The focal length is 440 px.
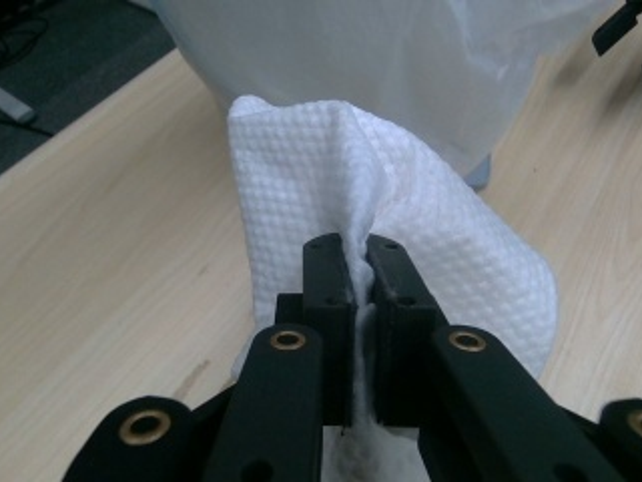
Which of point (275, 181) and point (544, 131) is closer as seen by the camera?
point (275, 181)

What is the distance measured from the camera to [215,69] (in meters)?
0.234

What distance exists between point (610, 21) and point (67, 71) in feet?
6.001

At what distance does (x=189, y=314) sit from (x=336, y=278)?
0.276 metres

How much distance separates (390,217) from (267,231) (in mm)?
41

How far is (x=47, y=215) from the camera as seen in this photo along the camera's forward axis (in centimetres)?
40.4

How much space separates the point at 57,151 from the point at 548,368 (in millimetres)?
498

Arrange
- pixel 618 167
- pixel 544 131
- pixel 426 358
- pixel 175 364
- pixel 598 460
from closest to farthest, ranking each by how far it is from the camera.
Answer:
pixel 598 460 < pixel 426 358 < pixel 175 364 < pixel 618 167 < pixel 544 131

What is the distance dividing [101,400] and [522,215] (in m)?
0.363

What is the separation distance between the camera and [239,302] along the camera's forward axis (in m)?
0.343

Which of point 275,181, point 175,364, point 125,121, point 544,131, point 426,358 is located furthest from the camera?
point 125,121

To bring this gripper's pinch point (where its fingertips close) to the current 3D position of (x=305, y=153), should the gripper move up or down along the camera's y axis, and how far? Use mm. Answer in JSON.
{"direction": "up", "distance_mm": 36}

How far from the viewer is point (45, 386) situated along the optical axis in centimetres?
31.3

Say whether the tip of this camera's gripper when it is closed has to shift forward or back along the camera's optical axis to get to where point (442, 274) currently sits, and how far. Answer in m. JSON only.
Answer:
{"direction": "forward", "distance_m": 0.026}

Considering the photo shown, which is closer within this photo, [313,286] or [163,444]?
[163,444]

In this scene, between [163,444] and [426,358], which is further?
[426,358]

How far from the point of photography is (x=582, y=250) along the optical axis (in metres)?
0.354

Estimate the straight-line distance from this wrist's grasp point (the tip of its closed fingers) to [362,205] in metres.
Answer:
0.021

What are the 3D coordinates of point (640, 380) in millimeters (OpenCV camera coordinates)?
(216, 94, 296)

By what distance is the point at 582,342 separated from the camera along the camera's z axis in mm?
313

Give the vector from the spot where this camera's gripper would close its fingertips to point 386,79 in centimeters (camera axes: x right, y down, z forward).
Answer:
(2.5, -8.7, 10.1)

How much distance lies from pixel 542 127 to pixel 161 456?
471 millimetres

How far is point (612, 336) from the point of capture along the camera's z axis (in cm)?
31.4

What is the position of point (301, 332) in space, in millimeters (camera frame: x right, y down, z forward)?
(-3, 15, 74)

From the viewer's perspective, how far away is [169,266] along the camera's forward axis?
364 millimetres

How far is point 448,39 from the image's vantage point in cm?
19.4

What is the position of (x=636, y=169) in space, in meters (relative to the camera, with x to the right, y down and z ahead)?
(0.284, -0.064, 0.396)
